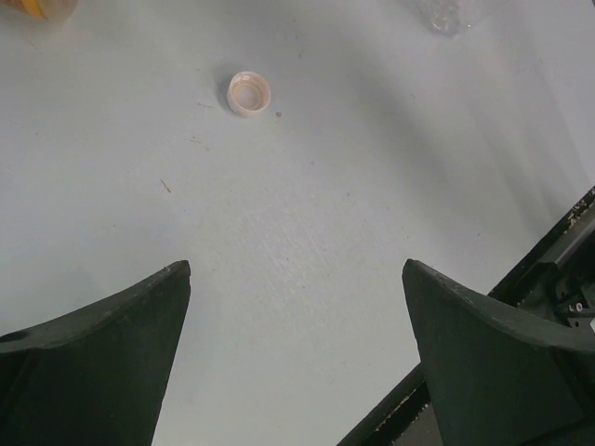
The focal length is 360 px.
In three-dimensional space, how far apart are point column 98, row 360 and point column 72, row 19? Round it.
10 in.
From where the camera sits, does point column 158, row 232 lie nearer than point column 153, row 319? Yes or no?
No.
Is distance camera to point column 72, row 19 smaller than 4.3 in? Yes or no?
No.
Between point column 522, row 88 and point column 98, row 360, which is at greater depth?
Point column 522, row 88.
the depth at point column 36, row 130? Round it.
9 in.
